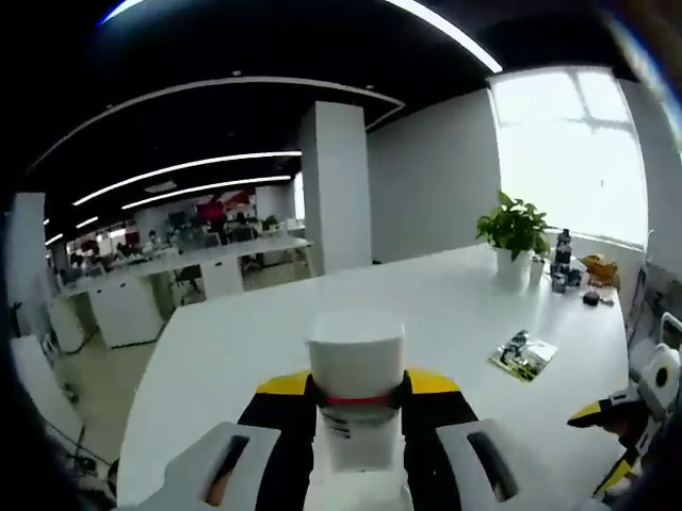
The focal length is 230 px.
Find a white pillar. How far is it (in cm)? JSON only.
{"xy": [336, 186], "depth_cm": 295.4}
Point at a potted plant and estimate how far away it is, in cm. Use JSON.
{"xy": [514, 229], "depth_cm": 77.1}
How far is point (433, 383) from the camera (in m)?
0.088
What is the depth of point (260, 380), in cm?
38.3
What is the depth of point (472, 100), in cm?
183.6
